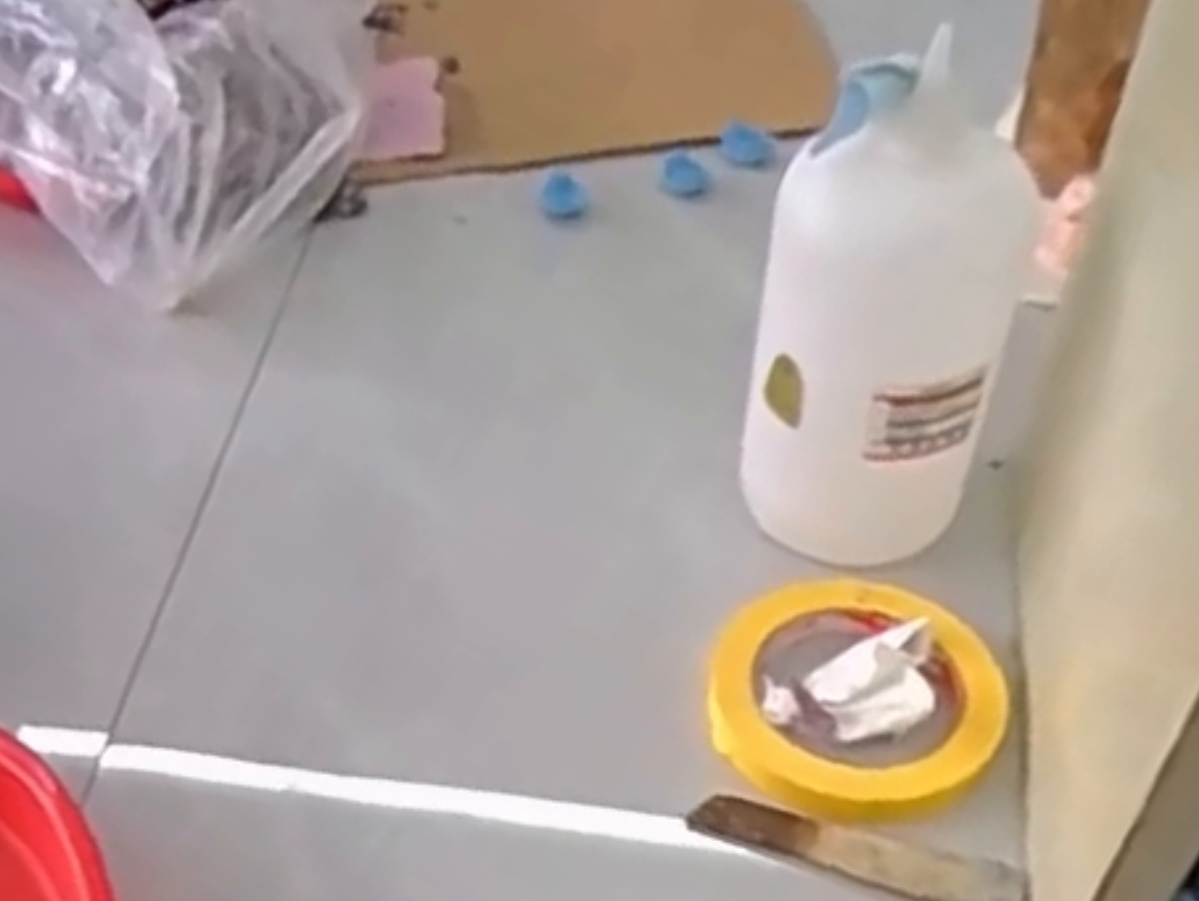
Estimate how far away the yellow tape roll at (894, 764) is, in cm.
63.1
